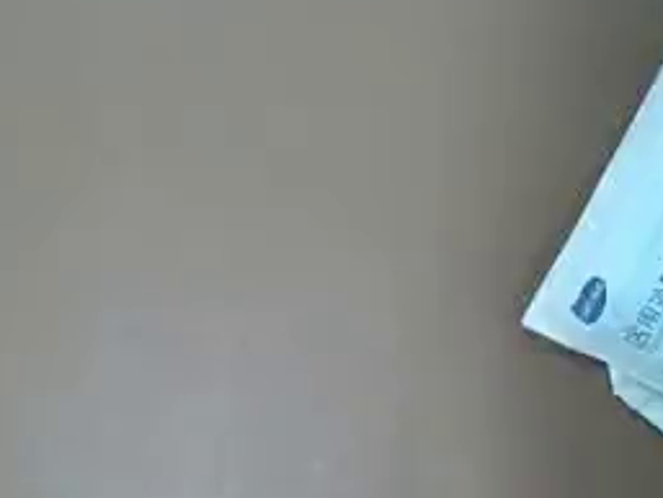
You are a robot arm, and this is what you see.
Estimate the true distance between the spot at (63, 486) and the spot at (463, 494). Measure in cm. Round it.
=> 24
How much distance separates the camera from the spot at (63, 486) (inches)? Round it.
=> 23
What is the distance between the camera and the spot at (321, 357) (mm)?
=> 589
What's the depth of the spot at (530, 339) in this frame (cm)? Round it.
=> 58
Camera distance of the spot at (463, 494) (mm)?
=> 581
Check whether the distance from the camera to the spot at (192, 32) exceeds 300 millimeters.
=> Yes
